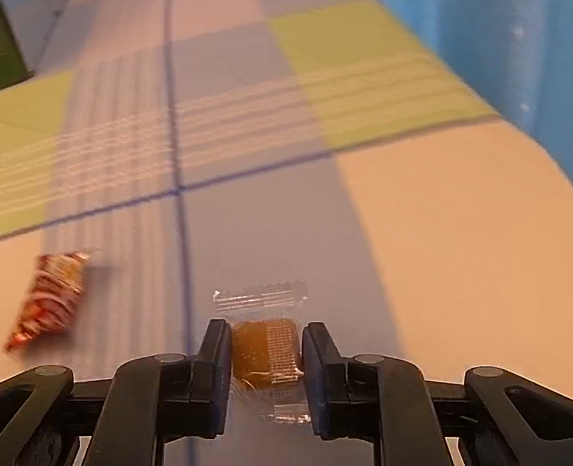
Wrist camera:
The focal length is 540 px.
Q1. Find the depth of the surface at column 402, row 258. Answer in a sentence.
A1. The surface at column 402, row 258 lies at roughly 8.3 inches from the camera.

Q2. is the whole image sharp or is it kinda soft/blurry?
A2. Soft and a bit blurry

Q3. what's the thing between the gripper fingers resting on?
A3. It's resting on the checked cloth.

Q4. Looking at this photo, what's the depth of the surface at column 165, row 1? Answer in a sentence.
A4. As far as I can tell, the surface at column 165, row 1 is 17.5 inches from the camera.

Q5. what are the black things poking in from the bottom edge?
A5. Robot gripper fingers

